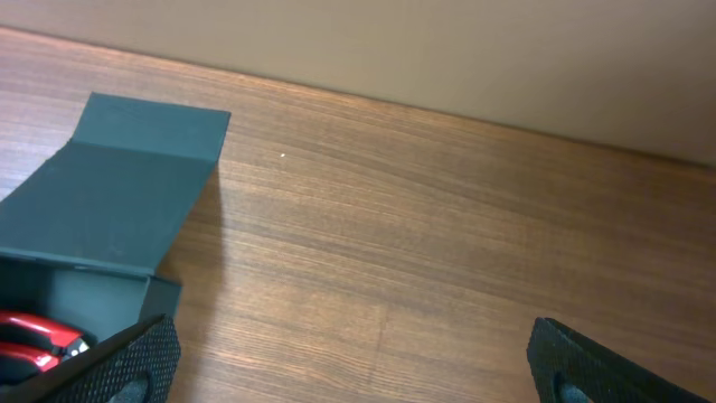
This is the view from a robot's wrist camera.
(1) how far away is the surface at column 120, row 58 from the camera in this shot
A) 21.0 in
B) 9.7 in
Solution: A
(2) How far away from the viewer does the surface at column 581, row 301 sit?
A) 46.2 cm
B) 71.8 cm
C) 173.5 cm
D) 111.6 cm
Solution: A
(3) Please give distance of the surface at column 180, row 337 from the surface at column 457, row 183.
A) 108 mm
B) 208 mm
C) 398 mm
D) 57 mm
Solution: C
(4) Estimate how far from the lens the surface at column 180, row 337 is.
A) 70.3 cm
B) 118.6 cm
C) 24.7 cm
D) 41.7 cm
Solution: D
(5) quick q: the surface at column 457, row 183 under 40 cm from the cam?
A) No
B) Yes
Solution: A
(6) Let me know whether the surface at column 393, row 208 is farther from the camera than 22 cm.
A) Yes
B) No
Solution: A
